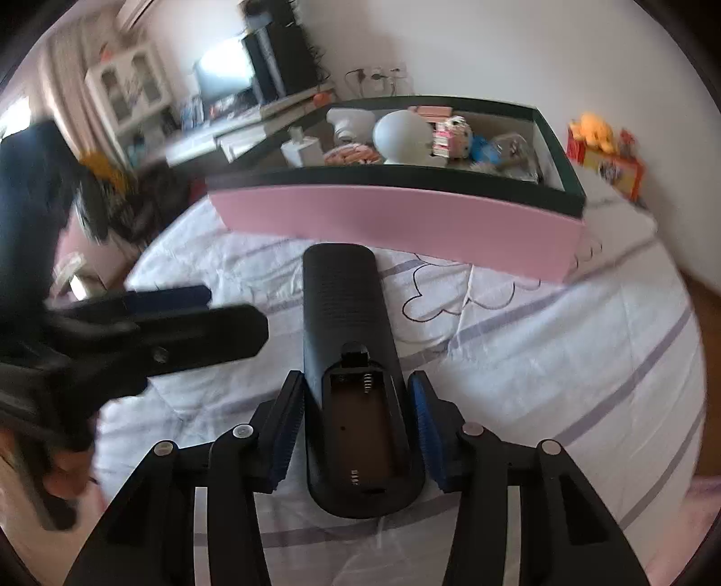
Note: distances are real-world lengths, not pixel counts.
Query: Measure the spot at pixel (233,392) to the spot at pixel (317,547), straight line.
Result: The Euclidean distance from the spot at pixel (233,392) to the spot at pixel (317,547) measures 0.088 metres.
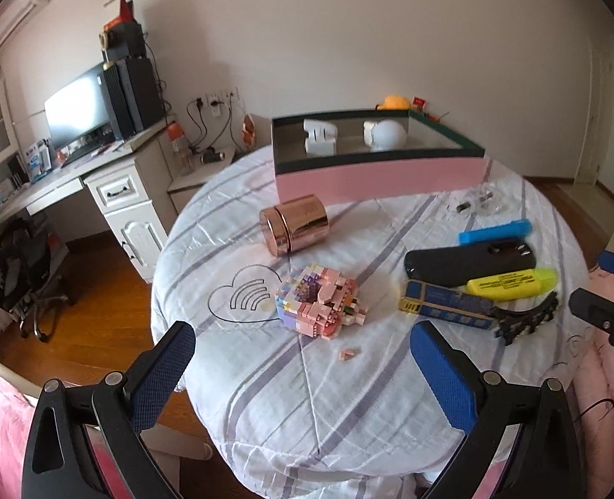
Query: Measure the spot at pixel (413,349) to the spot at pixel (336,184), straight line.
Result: The Euclidean distance from the spot at pixel (413,349) to the spot at pixel (336,184) measures 0.211 metres.
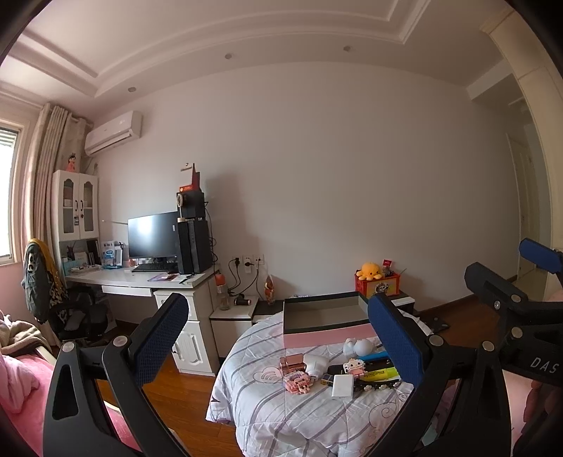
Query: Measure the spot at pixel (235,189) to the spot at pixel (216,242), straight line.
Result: The Euclidean distance from the spot at pixel (235,189) to the spot at pixel (216,242) measures 0.454 metres.
